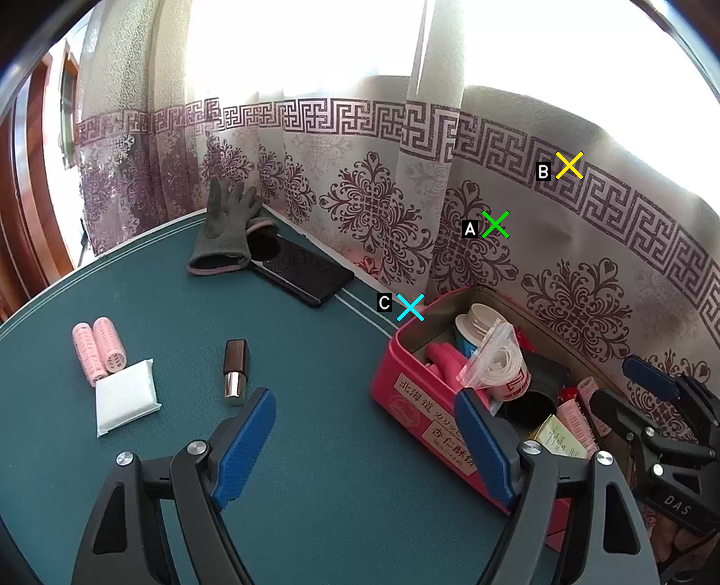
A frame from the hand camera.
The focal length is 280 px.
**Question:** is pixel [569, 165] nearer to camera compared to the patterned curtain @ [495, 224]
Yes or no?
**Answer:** yes

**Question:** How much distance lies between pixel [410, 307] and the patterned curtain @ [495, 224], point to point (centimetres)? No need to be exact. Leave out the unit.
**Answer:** 14

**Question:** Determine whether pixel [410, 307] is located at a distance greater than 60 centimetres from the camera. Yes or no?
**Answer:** no

